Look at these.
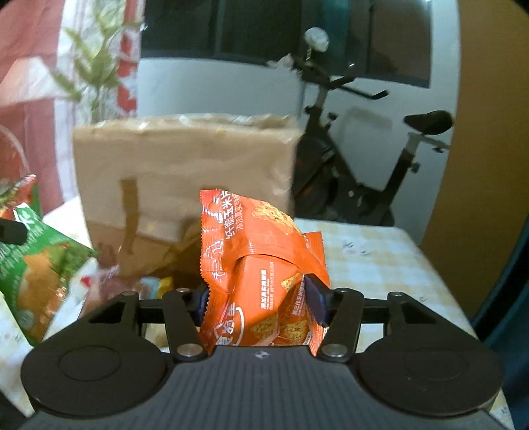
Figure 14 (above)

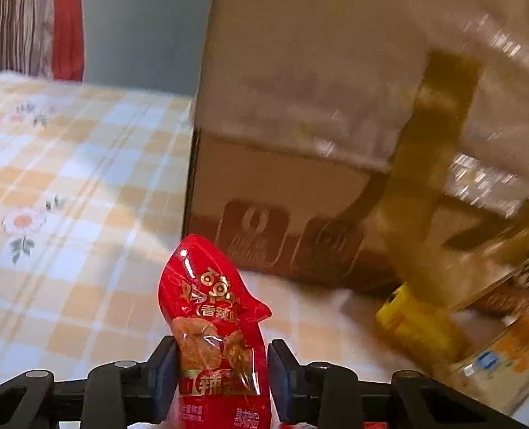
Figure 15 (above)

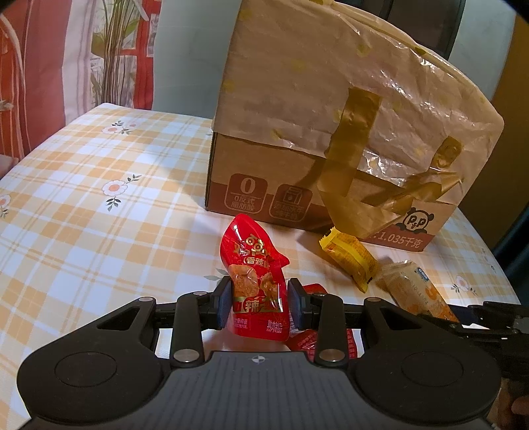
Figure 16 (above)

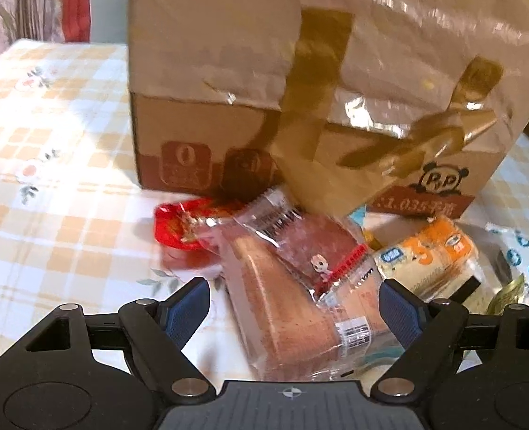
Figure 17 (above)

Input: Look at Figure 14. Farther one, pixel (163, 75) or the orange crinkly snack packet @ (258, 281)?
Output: Pixel (163, 75) is more distant.
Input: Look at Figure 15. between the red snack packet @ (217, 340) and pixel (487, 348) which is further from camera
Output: I think pixel (487, 348).
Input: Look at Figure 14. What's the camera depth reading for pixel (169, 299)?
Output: Pixel (169, 299) sits about 8.5 cm away.
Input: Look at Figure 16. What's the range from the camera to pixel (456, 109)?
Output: It's roughly 15.2 cm from the lens.
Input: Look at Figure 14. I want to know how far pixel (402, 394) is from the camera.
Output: Roughly 3.6 cm.
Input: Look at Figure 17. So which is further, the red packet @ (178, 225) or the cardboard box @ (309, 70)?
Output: The red packet is farther.
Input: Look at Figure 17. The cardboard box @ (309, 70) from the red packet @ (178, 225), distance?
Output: That's roughly 13.1 cm.
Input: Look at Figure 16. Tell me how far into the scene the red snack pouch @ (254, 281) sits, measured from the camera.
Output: I'd say 14.2 cm.
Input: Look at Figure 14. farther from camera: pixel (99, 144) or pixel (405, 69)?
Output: Pixel (405, 69) is further.
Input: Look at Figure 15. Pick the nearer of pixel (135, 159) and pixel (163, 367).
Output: It's pixel (163, 367).
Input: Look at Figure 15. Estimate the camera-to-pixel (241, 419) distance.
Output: 13.0 cm or so.
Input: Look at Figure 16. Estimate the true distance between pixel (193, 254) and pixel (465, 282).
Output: About 37.0 cm apart.
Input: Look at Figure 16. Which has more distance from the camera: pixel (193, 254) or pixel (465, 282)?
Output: Pixel (465, 282) is further.
